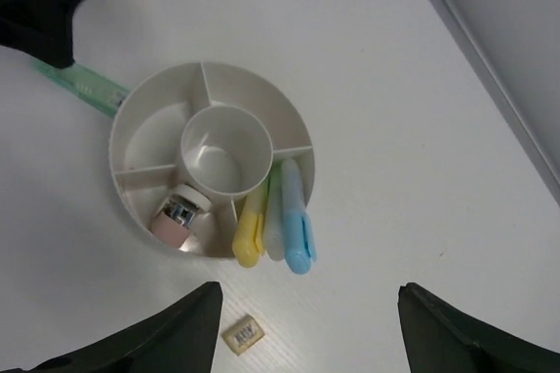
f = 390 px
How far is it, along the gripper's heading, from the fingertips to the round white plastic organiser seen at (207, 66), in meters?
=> approx. 0.197 m
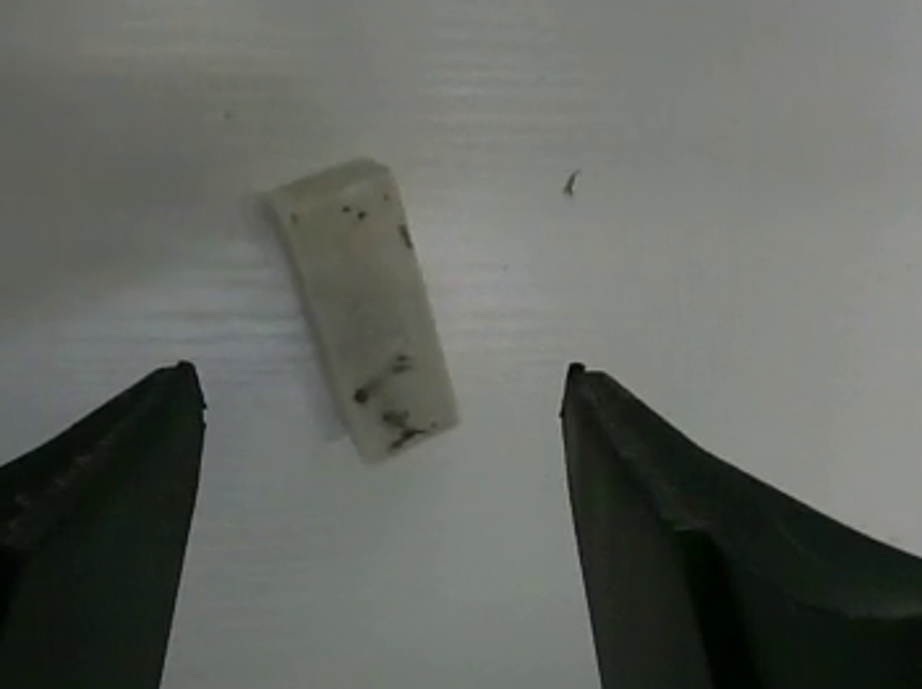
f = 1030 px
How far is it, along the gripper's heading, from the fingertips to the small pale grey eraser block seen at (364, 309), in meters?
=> approx. 0.028 m
